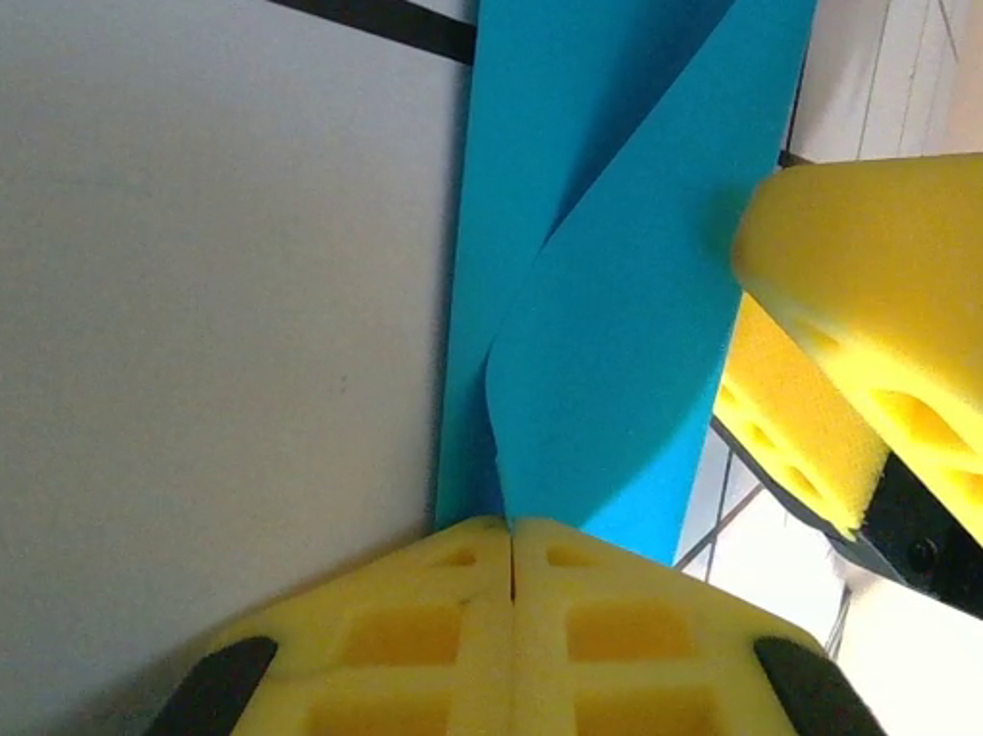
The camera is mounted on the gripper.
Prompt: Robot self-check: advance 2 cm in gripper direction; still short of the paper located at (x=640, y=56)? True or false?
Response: true

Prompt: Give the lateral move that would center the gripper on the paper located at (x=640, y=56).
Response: right: 18 mm

